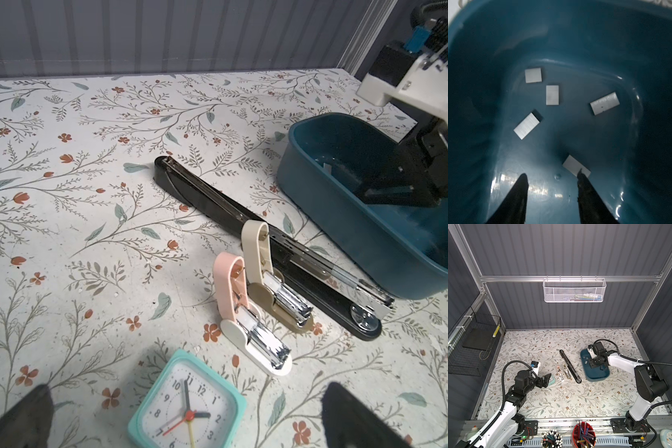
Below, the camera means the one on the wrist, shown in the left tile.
<question>Determine how far the end effector tips are from the long black stapler at pixel (217, 211).</question>
<answer>Around 229mm, I'd say.</answer>
<question>Determine how far the end effector tips are from the teal clock at pixel (186, 420).</question>
<answer>Around 103mm, I'd say.</answer>
